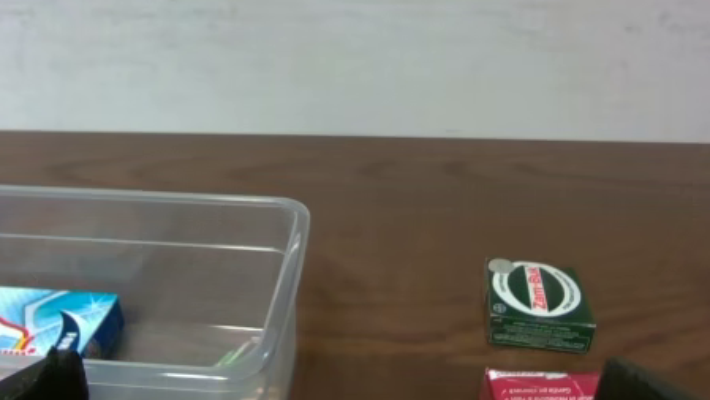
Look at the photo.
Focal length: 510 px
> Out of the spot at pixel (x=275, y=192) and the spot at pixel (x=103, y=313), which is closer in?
The spot at pixel (x=103, y=313)
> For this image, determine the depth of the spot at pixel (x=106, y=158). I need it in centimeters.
Roughly 55.0 centimeters
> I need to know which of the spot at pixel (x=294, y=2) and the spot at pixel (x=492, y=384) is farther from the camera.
The spot at pixel (x=294, y=2)
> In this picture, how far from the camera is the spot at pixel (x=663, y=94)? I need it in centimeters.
Roughly 57.8 centimeters
